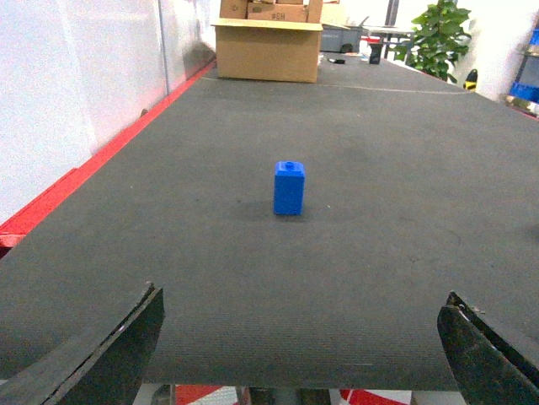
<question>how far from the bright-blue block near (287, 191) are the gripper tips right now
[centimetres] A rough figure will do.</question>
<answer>43 centimetres</answer>
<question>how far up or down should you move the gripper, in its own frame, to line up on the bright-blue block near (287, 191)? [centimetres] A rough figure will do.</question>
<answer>down: 17 centimetres</answer>
